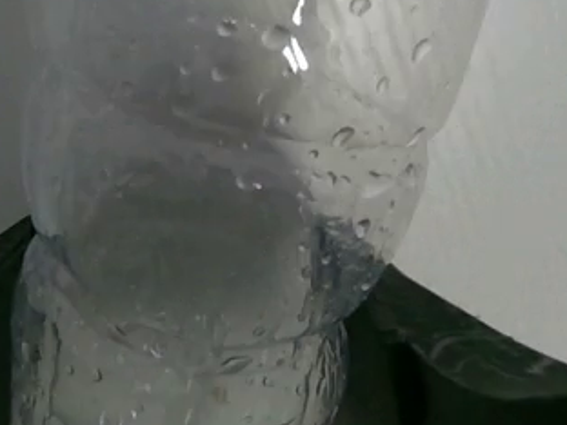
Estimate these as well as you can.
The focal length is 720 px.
Operator: What is the true 3D distance from the spot at pixel (246, 197) to the spot at pixel (75, 131)? I need it in mm.
Robot: Estimated: 27 mm.
Operator: Based on this photo, what's the distance between the spot at pixel (149, 182) and the spot at pixel (77, 29)? I need it in mm.
Robot: Straight line: 25 mm.
Operator: Depth estimate for the spot at pixel (246, 197), please. I need it in mm.
Robot: Estimated at 105 mm.
